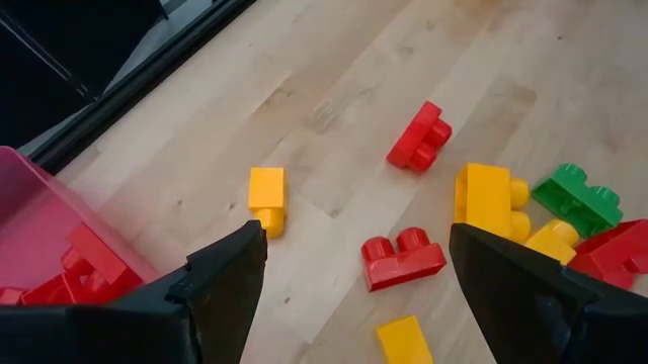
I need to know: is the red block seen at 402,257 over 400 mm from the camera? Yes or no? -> no
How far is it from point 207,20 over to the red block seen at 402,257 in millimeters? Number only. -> 349
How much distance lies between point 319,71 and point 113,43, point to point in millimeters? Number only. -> 1417
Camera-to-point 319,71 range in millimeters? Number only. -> 378
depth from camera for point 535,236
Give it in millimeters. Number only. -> 271
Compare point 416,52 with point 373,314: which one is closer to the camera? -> point 373,314
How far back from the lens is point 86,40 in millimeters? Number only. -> 1255
